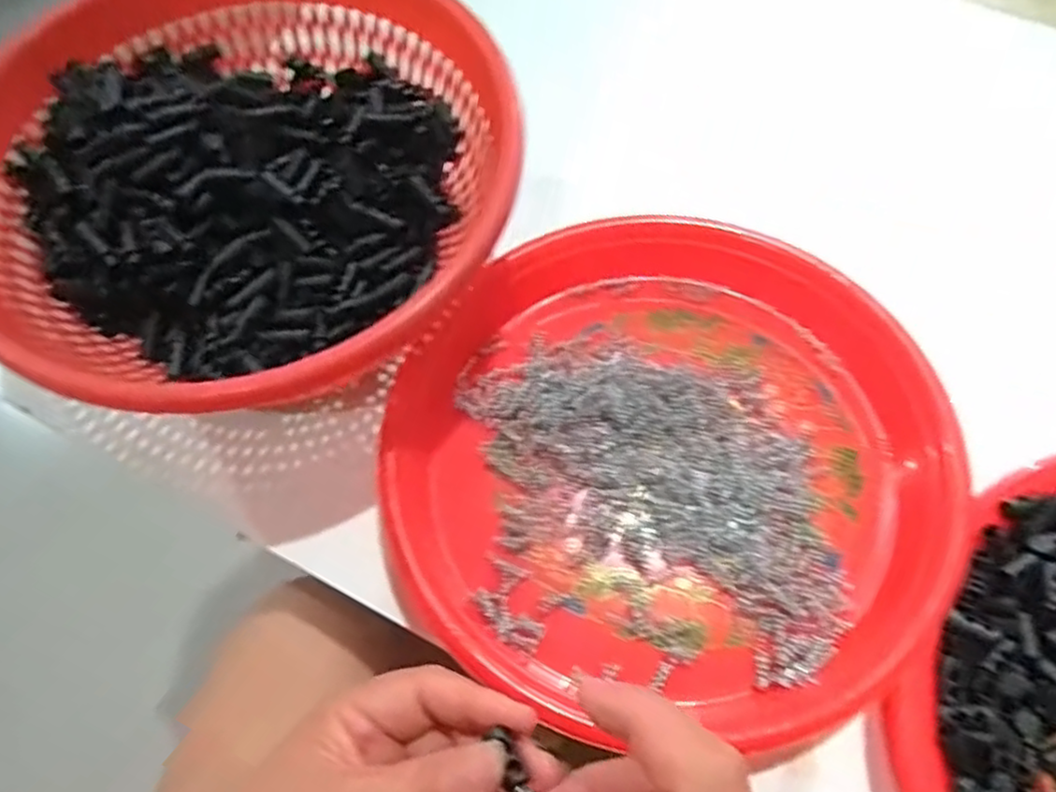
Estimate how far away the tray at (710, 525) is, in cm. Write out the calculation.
Edges: (377, 492), (970, 492)
True size ≈ 27.8 cm
Apparent size = 970 − 377 = 593 px
Focal length ≈ 700 px
Depth = focal length × true size ÷ apparent size = 700 × 27.8 ÷ 593 = 32.8 cm
